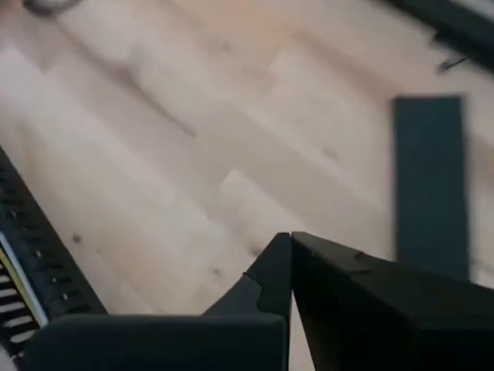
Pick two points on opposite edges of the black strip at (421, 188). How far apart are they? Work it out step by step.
Real span ≈ 4.8 cm
Opposite edges: (396, 189), (465, 188)
Span in pixels = √((465 - 396)² + (189 - 188)²) = 69 px
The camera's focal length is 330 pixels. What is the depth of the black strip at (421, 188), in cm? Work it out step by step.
Distance = focal length · real span / span in pixels = 330 · 4.8 / 69 = 23.0 cm
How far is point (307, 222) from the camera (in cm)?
26.0
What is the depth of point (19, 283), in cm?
26.2
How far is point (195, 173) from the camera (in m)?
0.285
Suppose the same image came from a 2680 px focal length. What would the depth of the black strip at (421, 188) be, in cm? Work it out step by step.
Distance = focal length · real span / span in pixels = 2680 · 4.8 / 69 = 186.4 cm
